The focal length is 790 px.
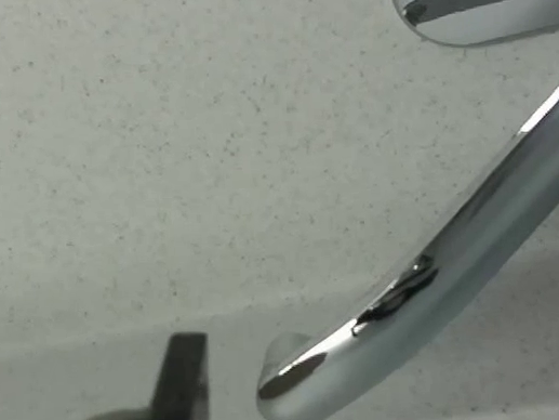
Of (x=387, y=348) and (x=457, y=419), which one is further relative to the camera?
(x=457, y=419)

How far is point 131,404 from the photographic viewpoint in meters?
0.385

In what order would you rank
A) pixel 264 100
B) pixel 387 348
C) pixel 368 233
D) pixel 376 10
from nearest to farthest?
pixel 387 348
pixel 376 10
pixel 264 100
pixel 368 233

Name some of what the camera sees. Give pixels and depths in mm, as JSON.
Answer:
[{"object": "nozzle", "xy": [509, 195], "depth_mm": 241}]

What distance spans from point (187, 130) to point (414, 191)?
109mm

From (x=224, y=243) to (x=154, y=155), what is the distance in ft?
0.188

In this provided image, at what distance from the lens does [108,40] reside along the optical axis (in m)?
0.350

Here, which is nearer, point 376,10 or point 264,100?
point 376,10

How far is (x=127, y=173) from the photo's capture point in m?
0.386

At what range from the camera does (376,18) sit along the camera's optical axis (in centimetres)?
33.0

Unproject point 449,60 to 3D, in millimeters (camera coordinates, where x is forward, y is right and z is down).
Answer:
(335, 70, -62)

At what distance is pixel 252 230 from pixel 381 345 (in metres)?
0.162

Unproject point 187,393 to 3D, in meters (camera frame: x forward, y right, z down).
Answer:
(0.128, -0.015, 0.030)

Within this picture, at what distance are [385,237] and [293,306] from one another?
0.203 feet

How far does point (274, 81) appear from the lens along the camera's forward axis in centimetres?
35.1

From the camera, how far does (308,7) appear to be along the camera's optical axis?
0.331m

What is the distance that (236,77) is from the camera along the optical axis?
352mm

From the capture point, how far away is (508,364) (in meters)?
0.322
